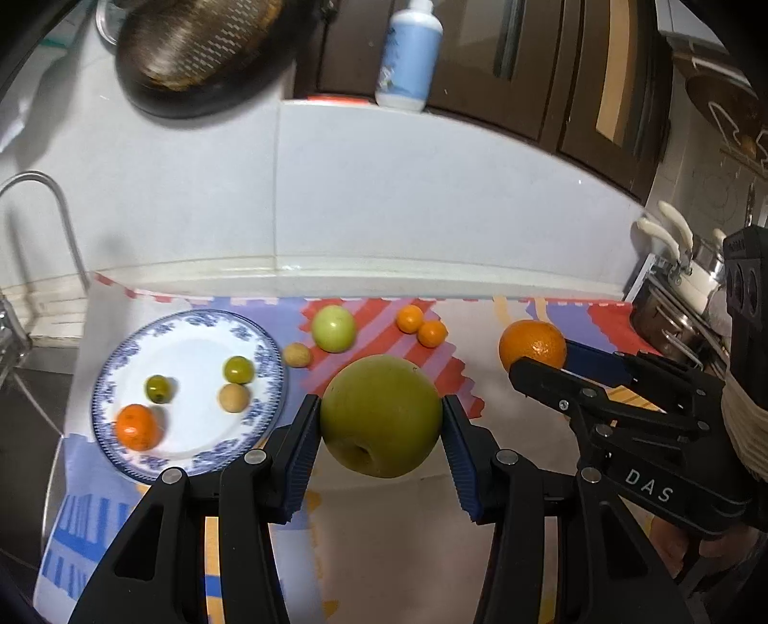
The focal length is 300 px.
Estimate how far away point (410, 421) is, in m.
0.097
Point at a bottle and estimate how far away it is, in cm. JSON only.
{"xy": [414, 81], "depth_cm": 23.4}
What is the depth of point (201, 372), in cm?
25.7
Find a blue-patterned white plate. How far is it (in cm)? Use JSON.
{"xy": [187, 347], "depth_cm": 27.6}
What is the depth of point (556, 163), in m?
0.309
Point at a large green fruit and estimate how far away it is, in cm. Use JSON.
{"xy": [379, 410], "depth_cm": 9.6}
